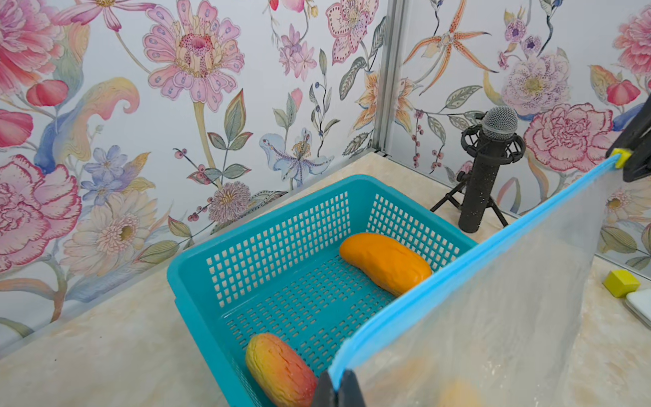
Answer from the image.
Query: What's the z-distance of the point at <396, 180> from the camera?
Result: Somewhere near 77.1 centimetres.
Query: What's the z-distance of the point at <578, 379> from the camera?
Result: Somewhere near 41.9 centimetres.
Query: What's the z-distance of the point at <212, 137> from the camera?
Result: Somewhere near 55.9 centimetres.
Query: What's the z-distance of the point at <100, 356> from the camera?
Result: Somewhere near 43.3 centimetres.
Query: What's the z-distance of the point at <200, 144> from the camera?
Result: Somewhere near 54.8 centimetres.
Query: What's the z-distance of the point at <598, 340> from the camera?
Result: Somewhere near 46.3 centimetres.
